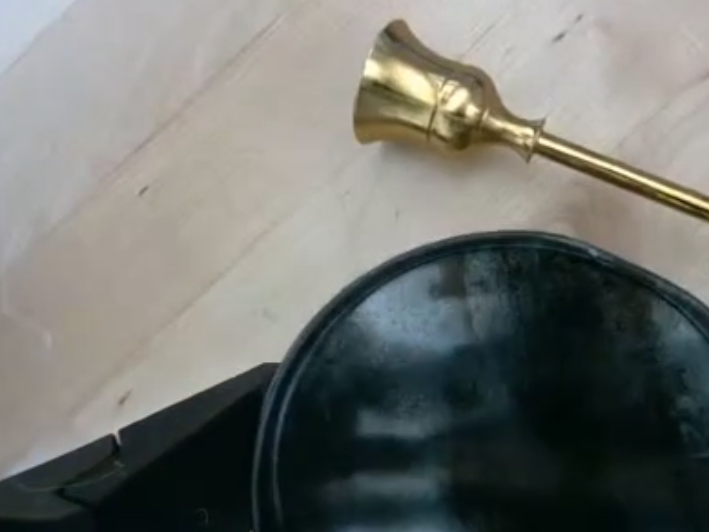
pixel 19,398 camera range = 8 in
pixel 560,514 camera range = 4 in
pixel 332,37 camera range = 7 in
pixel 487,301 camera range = 4 in
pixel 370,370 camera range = 4 in
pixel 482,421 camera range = 4 in
